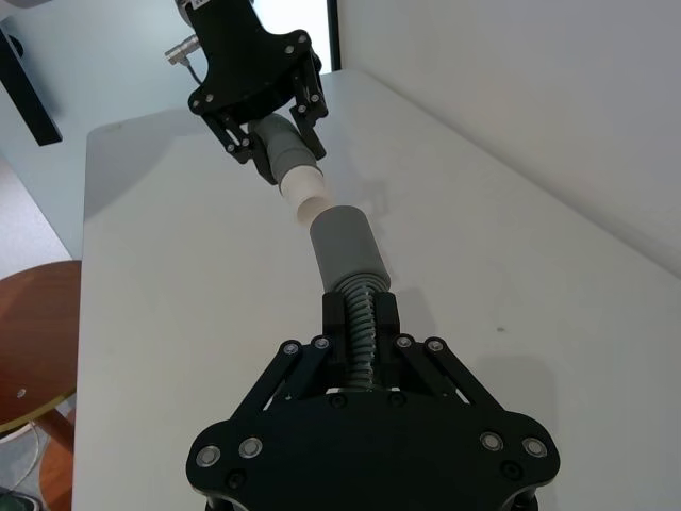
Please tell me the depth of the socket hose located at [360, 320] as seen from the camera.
about 16.7 centimeters
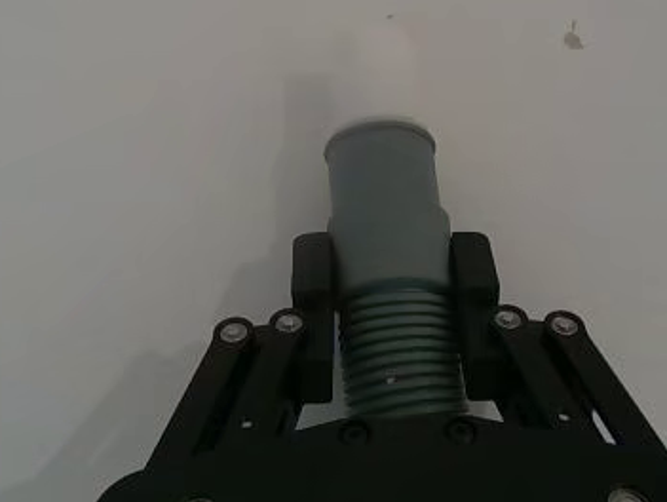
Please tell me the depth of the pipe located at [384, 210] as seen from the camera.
about 16.5 centimeters
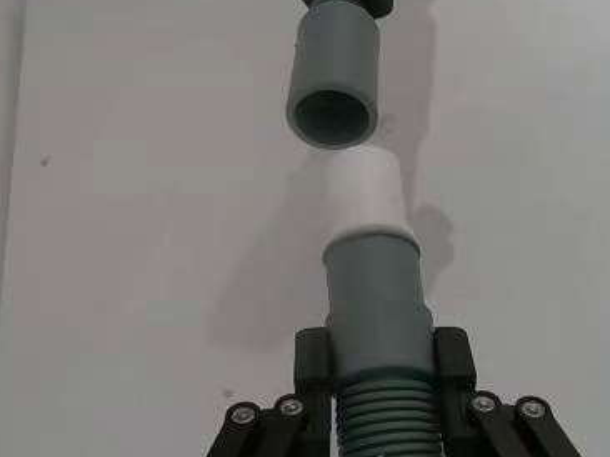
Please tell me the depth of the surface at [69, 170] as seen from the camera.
about 52.4 centimeters
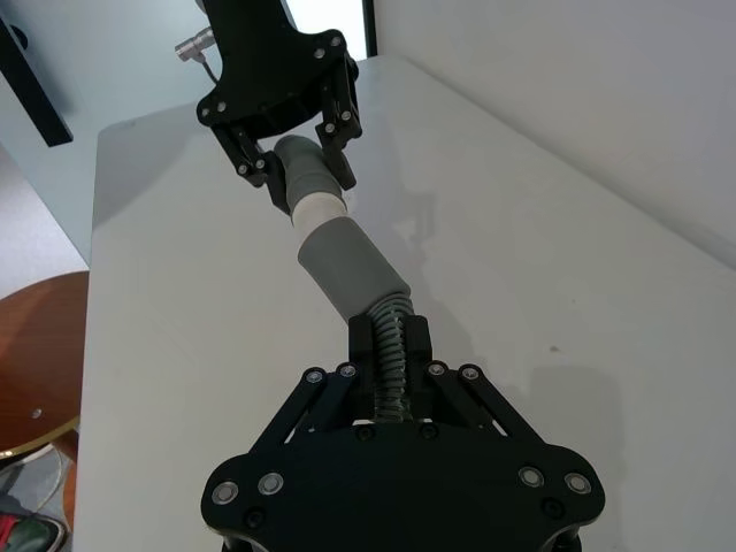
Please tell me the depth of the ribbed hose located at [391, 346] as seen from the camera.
about 17.3 centimeters
